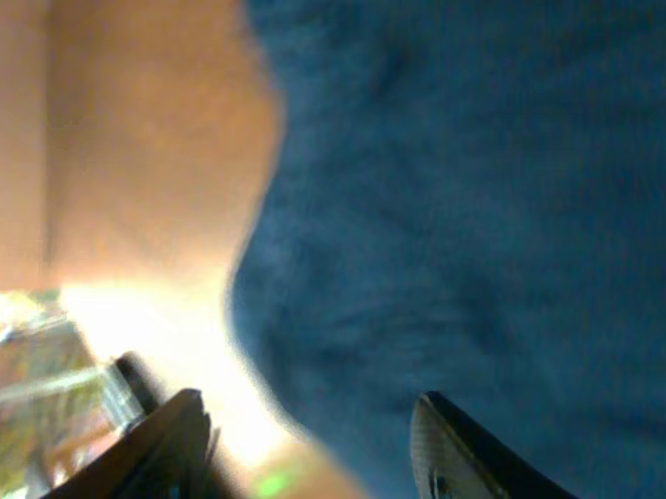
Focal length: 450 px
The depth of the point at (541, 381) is 5.9 in.
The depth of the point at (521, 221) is 5.9 in.
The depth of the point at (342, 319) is 8.2 in.
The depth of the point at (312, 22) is 8.3 in.
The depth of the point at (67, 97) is 19.8 in.
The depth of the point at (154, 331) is 14.5 in.
